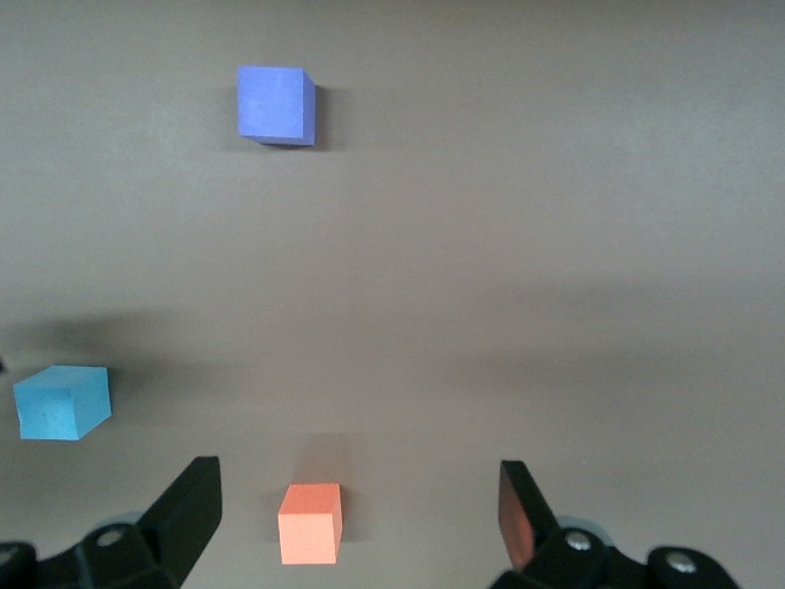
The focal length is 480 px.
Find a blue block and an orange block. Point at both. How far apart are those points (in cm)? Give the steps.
Blue block: at (64, 399), depth ≈ 48.9 cm
Orange block: at (309, 514), depth ≈ 51.8 cm
Gap in the image plane ≈ 28.3 cm
Depth gap = 51.8 − 48.9 = 2.9 cm
Total distance = √(gap in the image plane² + depth gap²) = √(28.3² + 2.9²) = 28.4 cm
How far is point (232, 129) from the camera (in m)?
0.490
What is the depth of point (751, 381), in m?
0.542
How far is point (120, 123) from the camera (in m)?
0.489
